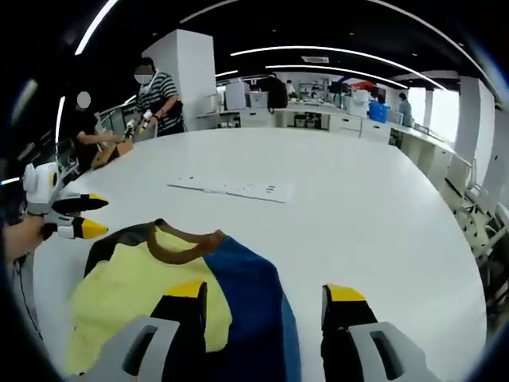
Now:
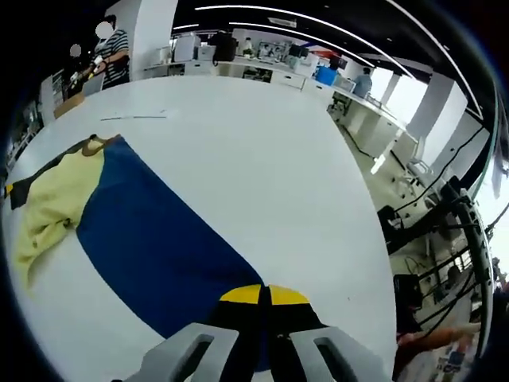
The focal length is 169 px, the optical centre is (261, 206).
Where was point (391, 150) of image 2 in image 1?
[446, 178]
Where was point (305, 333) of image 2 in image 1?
on the gripper
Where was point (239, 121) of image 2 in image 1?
[377, 212]
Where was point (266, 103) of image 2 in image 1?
[375, 171]
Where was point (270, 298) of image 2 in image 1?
on the gripper
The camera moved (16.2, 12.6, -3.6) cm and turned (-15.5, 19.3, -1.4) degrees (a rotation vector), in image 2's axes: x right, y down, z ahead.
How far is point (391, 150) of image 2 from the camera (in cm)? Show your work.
Same point in image 1: (446, 178)
Lens distortion: too large to triangulate
Estimated depth ≈ 271.4 cm
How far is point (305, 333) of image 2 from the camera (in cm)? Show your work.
Same point in image 1: it moves with the camera, so can't triangulate
Estimated depth ≈ 5.5 cm
